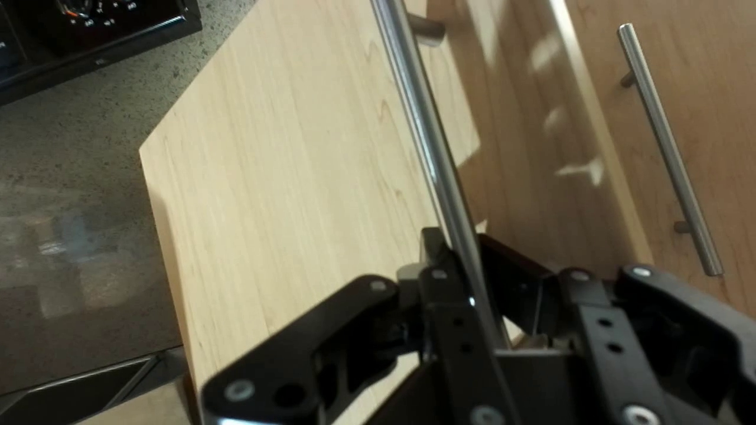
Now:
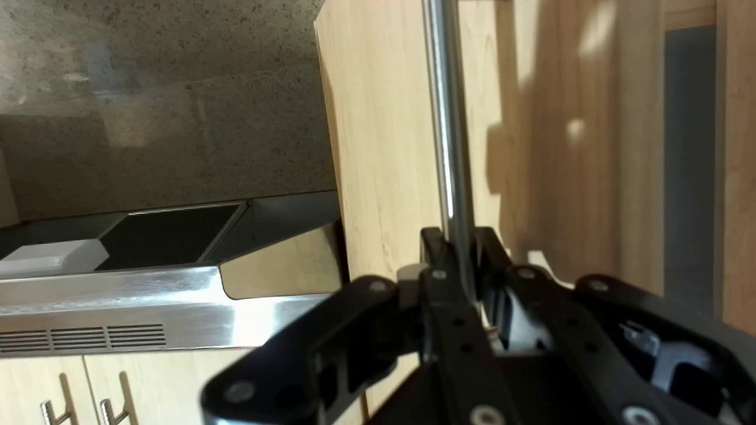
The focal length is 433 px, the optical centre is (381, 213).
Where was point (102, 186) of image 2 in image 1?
[0, 361]
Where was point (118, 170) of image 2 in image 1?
[17, 340]
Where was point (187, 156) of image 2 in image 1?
[89, 312]
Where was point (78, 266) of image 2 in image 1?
out of view
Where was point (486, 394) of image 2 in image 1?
on the gripper
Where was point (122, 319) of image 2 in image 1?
out of view
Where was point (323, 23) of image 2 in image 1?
[145, 152]
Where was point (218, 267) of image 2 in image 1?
out of view
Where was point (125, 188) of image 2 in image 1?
[24, 359]
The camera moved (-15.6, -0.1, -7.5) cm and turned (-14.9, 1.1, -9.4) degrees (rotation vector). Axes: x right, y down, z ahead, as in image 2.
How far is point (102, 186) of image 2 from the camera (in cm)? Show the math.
Match in image 1: (0, 361)
Lens distortion: small
With the camera's turn undone = (0, 361) rotated by (14.9, -1.1, 9.4) degrees = (-11, 183)
Parallax in x = -11 - 102 = -113 px
Pixels from centre = -11 - 381 = -392 px
Depth = (focal length * move right - pixels from centre * move ahead) / parallax = (433 * (-15.6) - (-392) * (-7.5)) / (-113) = (-6754.8 - 2940) / (-113) = -9694.8 / (-113) = 85.8 cm
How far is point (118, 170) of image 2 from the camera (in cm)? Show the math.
Match in image 1: (17, 340)
Lens distortion: small
With the camera's turn undone = (17, 340) rotated by (14.9, -1.1, 9.4) degrees = (5, 165)
Parallax in x = 5 - 118 = -113 px
Pixels from centre = 5 - 381 = -376 px
Depth = (focal length * move right - pixels from centre * move ahead) / parallax = (433 * (-15.6) - (-376) * (-7.5)) / (-113) = (-6754.8 - 2820) / (-113) = -9574.8 / (-113) = 84.7 cm
